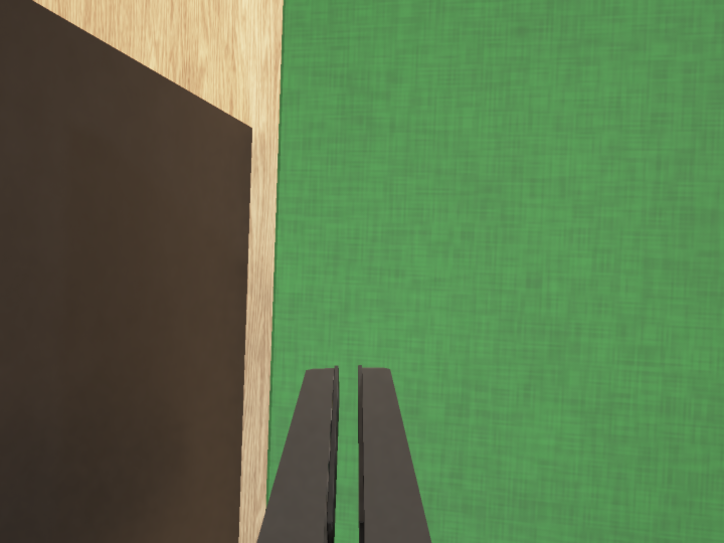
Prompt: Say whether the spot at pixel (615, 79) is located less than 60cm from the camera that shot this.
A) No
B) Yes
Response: B) Yes

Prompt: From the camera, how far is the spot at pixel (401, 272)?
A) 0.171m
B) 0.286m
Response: B) 0.286m

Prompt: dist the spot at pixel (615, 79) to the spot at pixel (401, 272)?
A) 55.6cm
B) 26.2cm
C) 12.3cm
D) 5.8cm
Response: C) 12.3cm

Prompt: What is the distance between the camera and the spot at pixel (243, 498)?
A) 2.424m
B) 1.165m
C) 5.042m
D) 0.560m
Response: B) 1.165m

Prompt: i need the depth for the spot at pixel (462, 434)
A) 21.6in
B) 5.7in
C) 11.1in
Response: C) 11.1in

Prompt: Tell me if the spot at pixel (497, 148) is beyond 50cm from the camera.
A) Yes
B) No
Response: B) No

